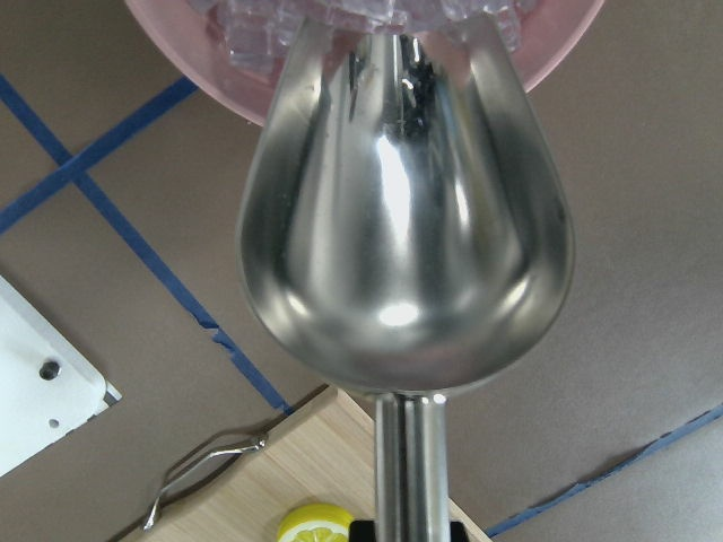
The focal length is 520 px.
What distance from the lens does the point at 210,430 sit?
366 mm

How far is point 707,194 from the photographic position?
1.087 feet

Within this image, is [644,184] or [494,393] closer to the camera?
[644,184]

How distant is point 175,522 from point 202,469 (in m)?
0.04

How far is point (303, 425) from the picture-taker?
35.1cm

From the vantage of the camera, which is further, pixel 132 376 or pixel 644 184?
pixel 132 376

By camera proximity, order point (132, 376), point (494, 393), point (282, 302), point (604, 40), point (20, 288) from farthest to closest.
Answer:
1. point (494, 393)
2. point (132, 376)
3. point (20, 288)
4. point (604, 40)
5. point (282, 302)

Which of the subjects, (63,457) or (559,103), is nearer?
(559,103)

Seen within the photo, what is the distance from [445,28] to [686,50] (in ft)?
0.73

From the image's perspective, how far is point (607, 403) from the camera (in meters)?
0.38

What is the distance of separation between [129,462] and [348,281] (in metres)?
0.33

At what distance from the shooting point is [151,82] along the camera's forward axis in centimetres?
28.7

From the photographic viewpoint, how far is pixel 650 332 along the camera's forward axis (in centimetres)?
36.3

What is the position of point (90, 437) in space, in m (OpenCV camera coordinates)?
(-0.188, 0.117, 0.361)

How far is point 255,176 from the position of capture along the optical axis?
13.7 centimetres

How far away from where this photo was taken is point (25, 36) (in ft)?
0.90

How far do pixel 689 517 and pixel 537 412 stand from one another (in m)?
0.18

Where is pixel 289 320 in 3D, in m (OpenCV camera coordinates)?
(-0.017, 0.012, 0.121)

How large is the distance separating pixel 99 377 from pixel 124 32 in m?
0.21

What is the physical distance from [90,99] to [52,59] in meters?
0.03

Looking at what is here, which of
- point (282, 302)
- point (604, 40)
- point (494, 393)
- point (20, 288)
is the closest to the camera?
point (282, 302)

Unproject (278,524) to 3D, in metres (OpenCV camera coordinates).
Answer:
(-0.061, 0.184, 0.377)

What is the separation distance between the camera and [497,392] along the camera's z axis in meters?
0.37
